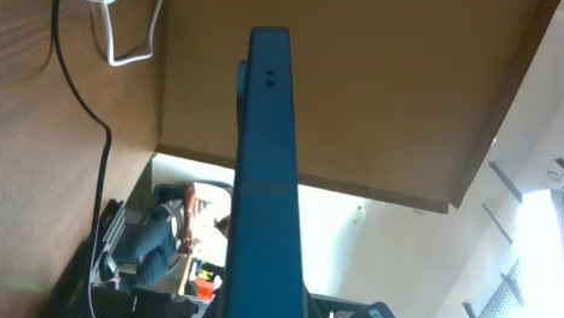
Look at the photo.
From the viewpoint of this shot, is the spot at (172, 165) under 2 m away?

No

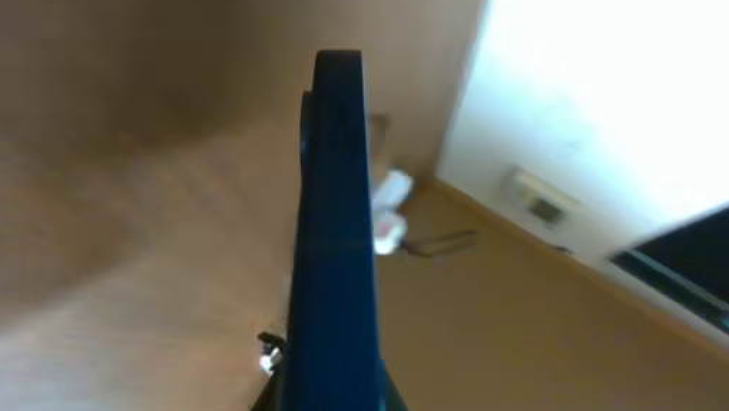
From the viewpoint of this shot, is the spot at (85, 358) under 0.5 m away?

Yes

